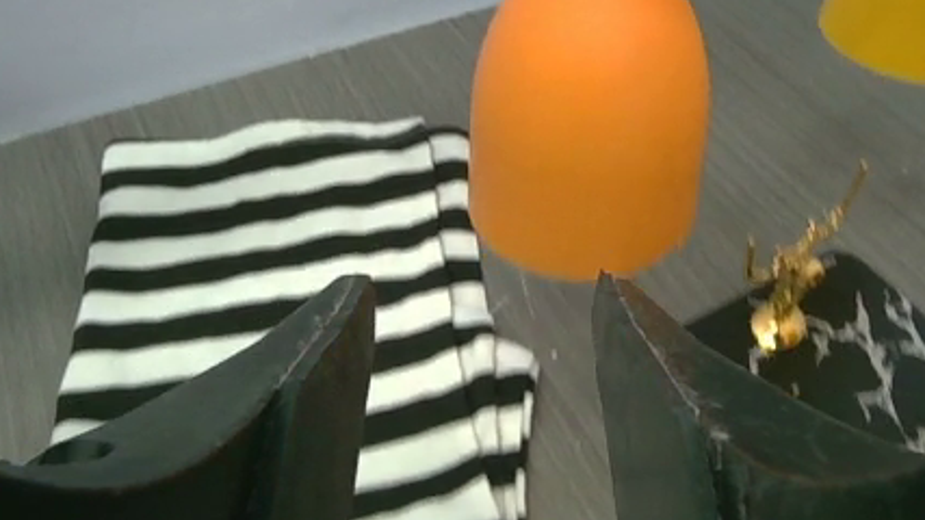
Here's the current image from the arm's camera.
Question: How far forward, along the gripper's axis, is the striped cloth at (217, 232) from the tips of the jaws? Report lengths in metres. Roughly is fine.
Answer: 0.20 metres

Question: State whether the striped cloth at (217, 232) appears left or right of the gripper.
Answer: left

